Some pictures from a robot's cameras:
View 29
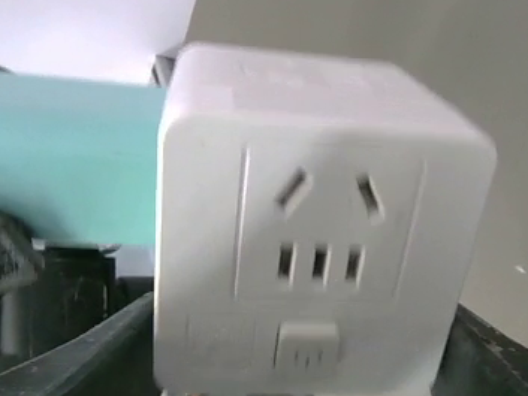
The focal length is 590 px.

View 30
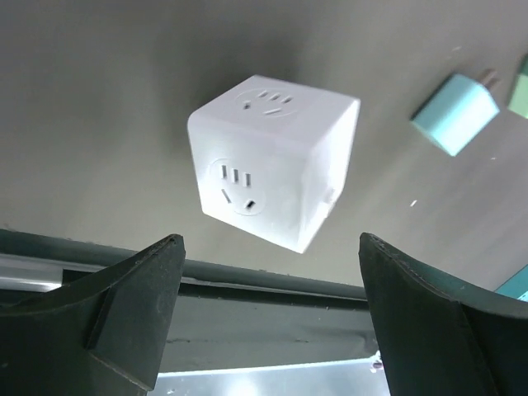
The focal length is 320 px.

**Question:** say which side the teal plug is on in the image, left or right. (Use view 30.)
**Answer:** right

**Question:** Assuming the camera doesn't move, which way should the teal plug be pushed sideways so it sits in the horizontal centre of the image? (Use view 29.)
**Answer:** right

